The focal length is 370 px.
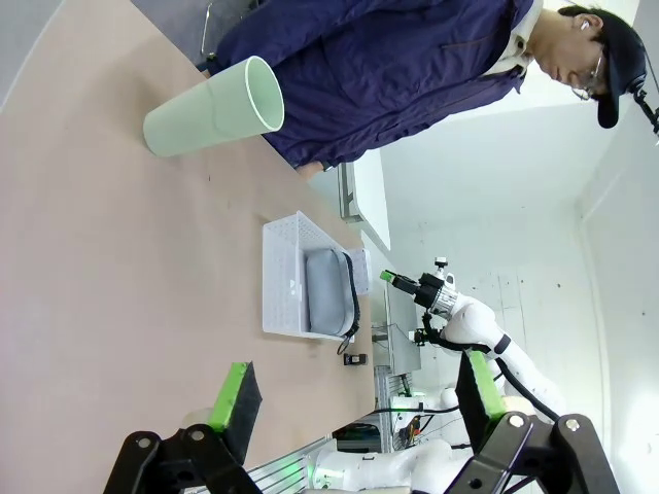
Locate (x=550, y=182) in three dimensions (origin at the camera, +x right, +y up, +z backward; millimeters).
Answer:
(1969, 766, -2996)

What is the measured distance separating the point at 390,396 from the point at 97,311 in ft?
6.540

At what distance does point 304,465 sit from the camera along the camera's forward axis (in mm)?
933

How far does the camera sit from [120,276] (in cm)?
34.7

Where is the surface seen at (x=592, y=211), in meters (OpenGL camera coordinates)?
(2.448, 0.518, -2.963)

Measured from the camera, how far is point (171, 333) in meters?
0.408

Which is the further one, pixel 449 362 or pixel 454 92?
pixel 449 362

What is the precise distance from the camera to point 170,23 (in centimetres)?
170.4

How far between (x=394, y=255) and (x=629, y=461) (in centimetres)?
301.8

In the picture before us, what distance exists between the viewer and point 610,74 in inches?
19.80

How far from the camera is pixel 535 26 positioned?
54.7cm

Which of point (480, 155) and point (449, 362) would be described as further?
point (449, 362)

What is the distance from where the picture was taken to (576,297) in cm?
304.0

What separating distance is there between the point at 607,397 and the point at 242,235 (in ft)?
11.349

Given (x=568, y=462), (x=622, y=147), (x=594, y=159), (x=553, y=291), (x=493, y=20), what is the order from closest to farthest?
(x=568, y=462) < (x=493, y=20) < (x=622, y=147) < (x=594, y=159) < (x=553, y=291)

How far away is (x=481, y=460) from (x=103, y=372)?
1.156ft

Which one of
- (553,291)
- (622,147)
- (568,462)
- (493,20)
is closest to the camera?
(568,462)

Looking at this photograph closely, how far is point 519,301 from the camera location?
3.267 metres

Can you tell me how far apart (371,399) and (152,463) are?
45.08 inches

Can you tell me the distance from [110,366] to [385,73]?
2.034 feet

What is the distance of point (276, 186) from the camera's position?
0.729 m

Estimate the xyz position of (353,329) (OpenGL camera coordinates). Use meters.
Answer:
(0.035, -0.136, -0.775)
